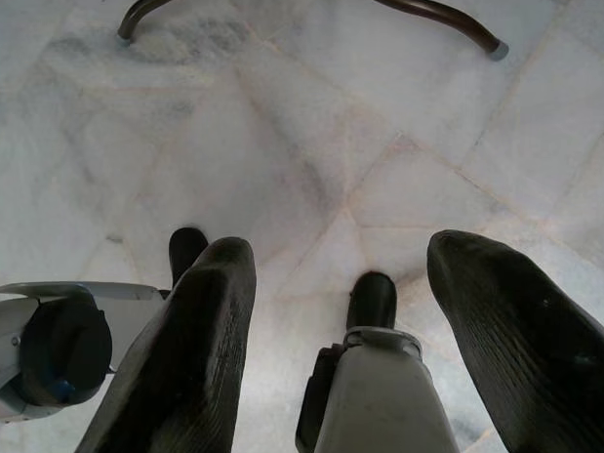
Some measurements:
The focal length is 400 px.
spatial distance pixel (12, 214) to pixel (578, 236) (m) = 0.965
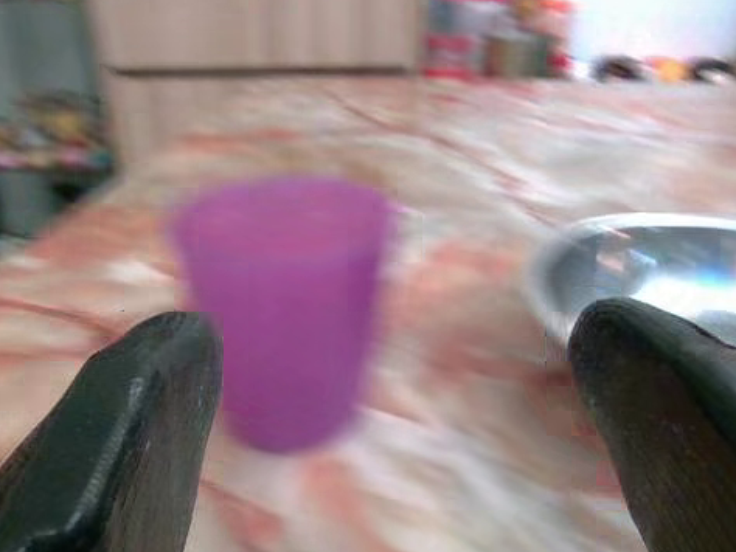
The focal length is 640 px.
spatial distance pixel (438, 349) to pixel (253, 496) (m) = 0.111
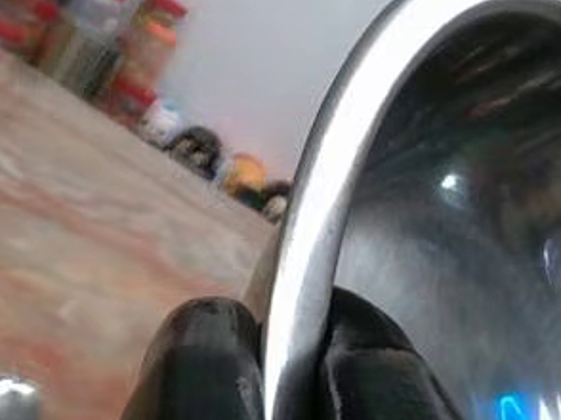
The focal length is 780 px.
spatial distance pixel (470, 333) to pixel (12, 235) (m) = 0.401
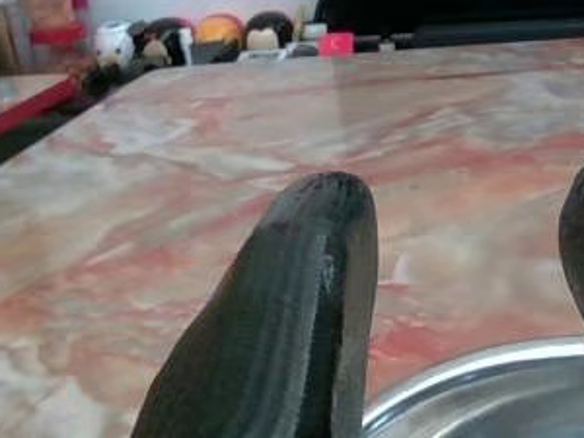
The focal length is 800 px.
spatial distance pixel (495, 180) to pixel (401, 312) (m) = 0.167
